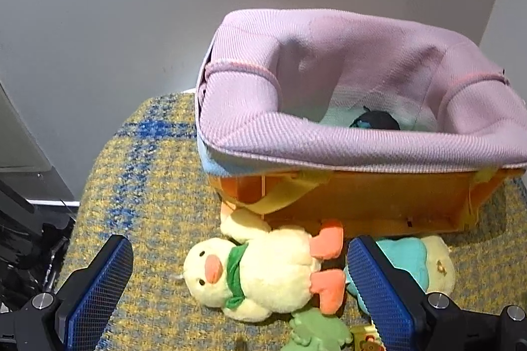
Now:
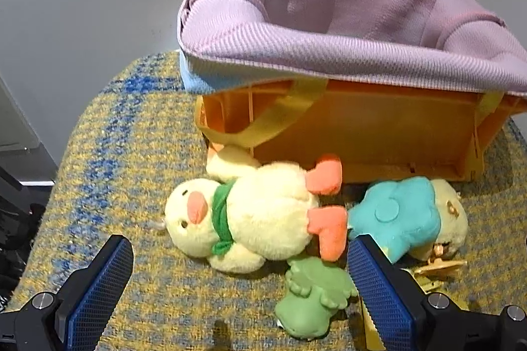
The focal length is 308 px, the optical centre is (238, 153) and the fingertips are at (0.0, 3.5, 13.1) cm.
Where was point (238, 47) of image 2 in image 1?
[253, 142]
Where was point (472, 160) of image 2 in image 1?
[465, 216]
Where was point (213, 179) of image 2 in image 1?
[227, 238]
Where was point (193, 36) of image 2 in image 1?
[211, 124]
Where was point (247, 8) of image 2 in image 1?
[261, 87]
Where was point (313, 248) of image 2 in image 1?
[314, 302]
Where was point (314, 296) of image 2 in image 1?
[313, 345]
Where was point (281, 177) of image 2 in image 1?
[288, 244]
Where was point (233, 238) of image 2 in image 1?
[245, 295]
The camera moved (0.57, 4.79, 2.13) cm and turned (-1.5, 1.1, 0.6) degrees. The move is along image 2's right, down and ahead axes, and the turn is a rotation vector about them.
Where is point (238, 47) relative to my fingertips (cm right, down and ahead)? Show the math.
In image 1: (253, 142)
Lens distortion: small
Without the rotation = (253, 142) rotated by (1.5, -1.1, -0.6) degrees = (247, 134)
Disparity in y = 134 − 47 = 87 px
Pixels from centre = 134 − 153 = -19 px
Depth = (focal length × move down − pixels from centre × move ahead) ÷ disparity = (308 × 4.79 − (-19) × 2.13) ÷ 87 = (1475.32 − (-40.47)) ÷ 87 = 1515.79 ÷ 87 = 17.4 cm
Right of the camera ≈ 0.0 cm
Down from the camera ≈ -6.3 cm
From the fingertips = (right, down, depth) − fingertips = (0.0, -6.3, 17.4) − (0.0, 3.5, 13.1) = (0.0, -9.8, 4.3) cm
Between the fingers? no
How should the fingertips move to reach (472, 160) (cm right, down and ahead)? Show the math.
In image 1: (465, 216)
Lens distortion: too large to triangulate
Estimated depth ≈ 22.8 cm
Right of the camera ≈ 22.0 cm
Down from the camera ≈ 0.6 cm
From the fingertips = (right, down, depth) − fingertips = (22.0, 0.6, 22.8) − (0.0, 3.5, 13.1) = (22.0, -2.9, 9.7) cm
Between the fingers? no
